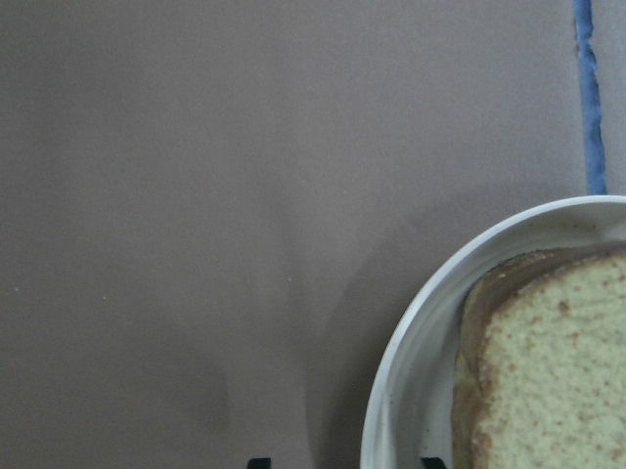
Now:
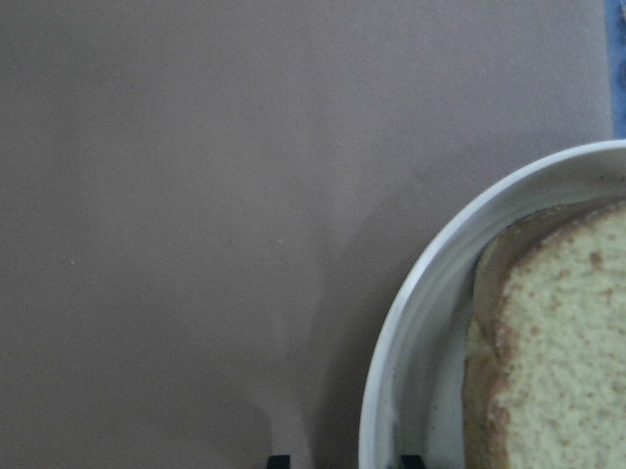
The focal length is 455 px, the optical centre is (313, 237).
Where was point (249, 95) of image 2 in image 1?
[264, 148]
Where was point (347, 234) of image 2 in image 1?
[349, 274]
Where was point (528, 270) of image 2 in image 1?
[506, 315]
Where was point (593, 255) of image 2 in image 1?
[561, 304]
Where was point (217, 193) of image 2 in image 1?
[234, 236]
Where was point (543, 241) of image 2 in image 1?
[519, 291]
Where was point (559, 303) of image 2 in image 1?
[533, 344]
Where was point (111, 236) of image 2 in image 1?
[139, 275]
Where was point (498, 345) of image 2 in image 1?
[481, 379]
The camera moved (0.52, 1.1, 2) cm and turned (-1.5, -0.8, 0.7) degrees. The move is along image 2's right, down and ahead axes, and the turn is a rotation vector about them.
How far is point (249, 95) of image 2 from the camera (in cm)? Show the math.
Match in image 1: (264, 148)
Lens distortion: small
With the camera's turn undone = (264, 148) rotated by (1.5, 0.8, -0.7) degrees = (269, 136)
Disparity in y = 136 - 95 = 41 px
Pixels from centre = 136 - 237 = -101 px
Depth = (focal length * move down - pixels from centre * move ahead) / disparity = (455 * 1.1 - (-101) * 2) / 41 = (500.5 - (-202)) / 41 = 702.5 / 41 = 17.1 cm
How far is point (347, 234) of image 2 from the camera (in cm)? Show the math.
Match in image 1: (349, 274)
Lens distortion: small
With the camera's turn undone = (349, 274) rotated by (1.5, 0.8, -0.7) degrees = (356, 262)
Disparity in y = 262 - 234 = 28 px
Pixels from centre = 262 - 237 = 25 px
Depth = (focal length * move down - pixels from centre * move ahead) / disparity = (455 * 1.1 - 25 * 2) / 28 = (500.5 - 50) / 28 = 450.5 / 28 = 16.1 cm
